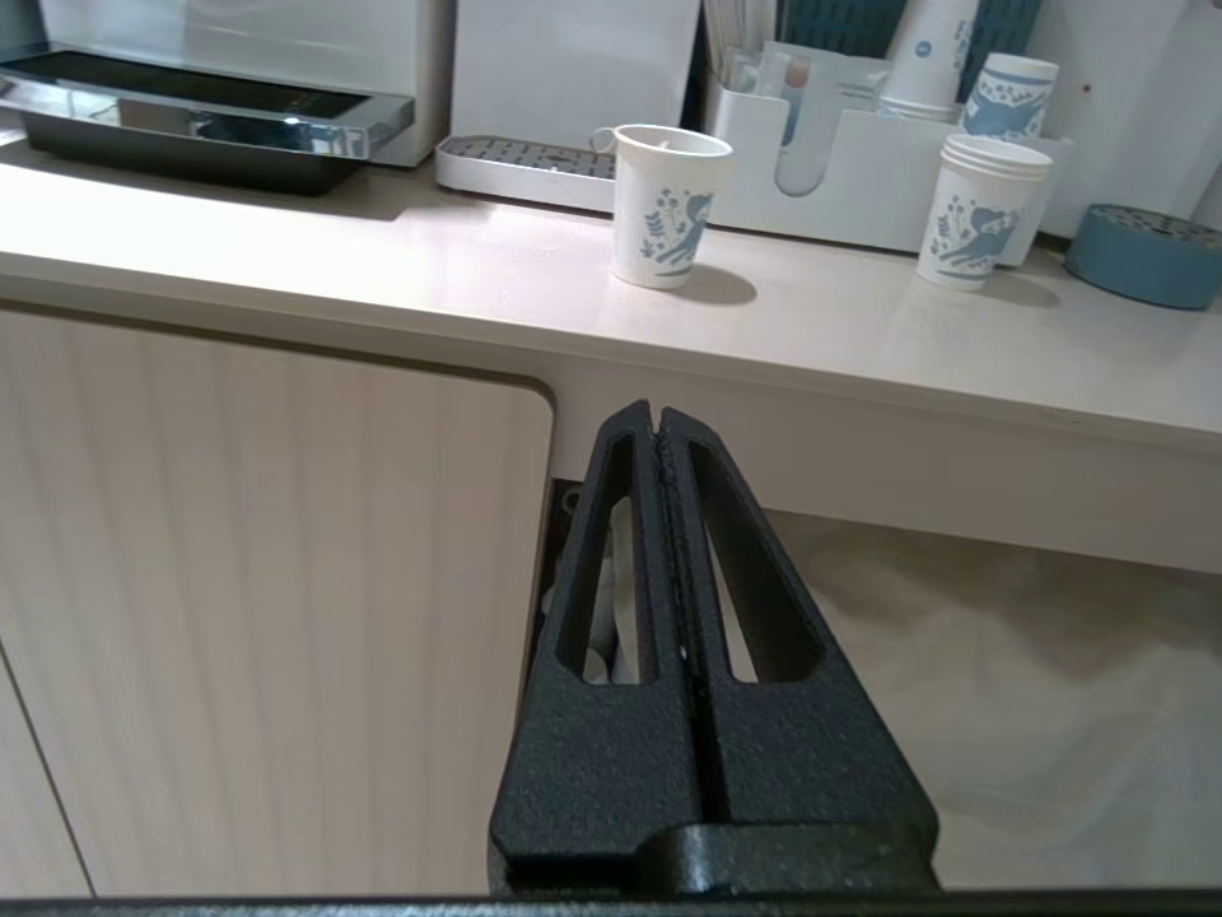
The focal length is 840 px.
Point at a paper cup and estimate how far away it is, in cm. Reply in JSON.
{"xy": [1004, 110], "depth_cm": 63.7}
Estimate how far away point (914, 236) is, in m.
0.67
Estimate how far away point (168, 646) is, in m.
0.62
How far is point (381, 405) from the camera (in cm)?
49.6
